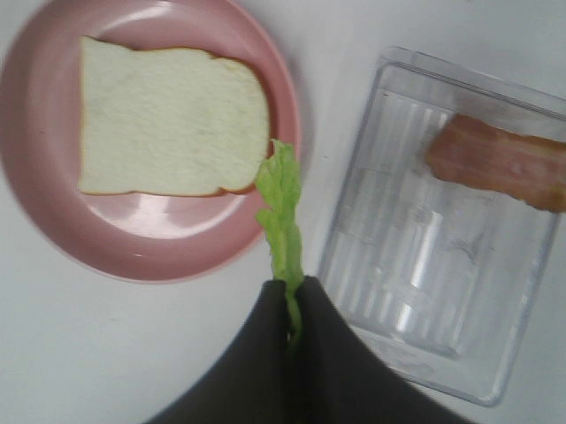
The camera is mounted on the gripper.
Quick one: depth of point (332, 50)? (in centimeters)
Around 32.2 cm.
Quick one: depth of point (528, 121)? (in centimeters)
Around 30.5 cm.
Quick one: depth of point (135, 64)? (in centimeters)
Around 30.1 cm.
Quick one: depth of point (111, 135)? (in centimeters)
Around 30.4 cm.
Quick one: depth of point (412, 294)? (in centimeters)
Around 33.1 cm.
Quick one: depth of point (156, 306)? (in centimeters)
Around 33.5 cm.
